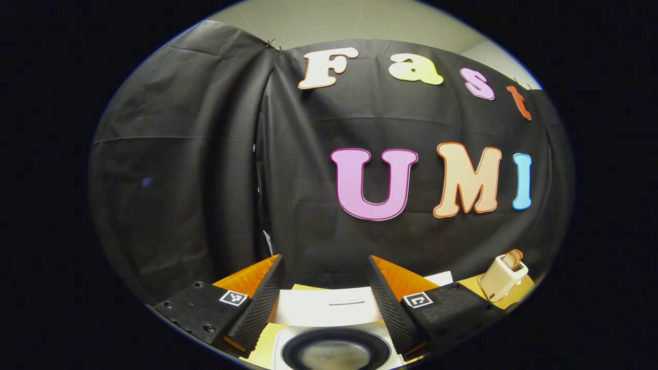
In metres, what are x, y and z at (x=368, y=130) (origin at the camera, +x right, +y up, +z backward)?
(0.141, 0.226, -0.523)

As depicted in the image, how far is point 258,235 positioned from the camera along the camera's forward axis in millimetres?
567

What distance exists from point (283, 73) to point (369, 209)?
796 mm

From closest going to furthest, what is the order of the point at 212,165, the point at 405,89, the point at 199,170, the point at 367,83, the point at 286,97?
the point at 199,170 < the point at 212,165 < the point at 405,89 < the point at 367,83 < the point at 286,97

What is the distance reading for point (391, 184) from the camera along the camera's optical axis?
0.521 m

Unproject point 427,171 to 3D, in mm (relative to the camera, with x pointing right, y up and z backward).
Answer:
(331, 64, -469)

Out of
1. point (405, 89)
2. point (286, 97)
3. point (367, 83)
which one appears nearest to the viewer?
point (405, 89)

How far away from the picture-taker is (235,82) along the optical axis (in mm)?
409

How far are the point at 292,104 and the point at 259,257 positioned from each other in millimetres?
712

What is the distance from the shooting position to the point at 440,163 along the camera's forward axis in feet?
1.468

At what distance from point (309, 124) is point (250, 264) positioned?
0.645 m

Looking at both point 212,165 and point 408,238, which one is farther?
point 408,238

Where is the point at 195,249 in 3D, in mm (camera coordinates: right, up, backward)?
(-361, -189, -308)

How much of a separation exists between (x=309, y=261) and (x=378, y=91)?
0.793 m

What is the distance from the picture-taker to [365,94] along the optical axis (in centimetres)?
50.4

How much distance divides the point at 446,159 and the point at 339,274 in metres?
0.645

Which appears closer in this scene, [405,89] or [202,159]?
[202,159]

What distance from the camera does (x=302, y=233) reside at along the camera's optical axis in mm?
590

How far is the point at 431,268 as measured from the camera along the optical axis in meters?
0.508

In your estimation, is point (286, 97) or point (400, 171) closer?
point (400, 171)

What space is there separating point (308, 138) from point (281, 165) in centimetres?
15.2

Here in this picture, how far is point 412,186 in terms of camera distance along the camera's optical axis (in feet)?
1.630

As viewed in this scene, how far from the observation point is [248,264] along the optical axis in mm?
500
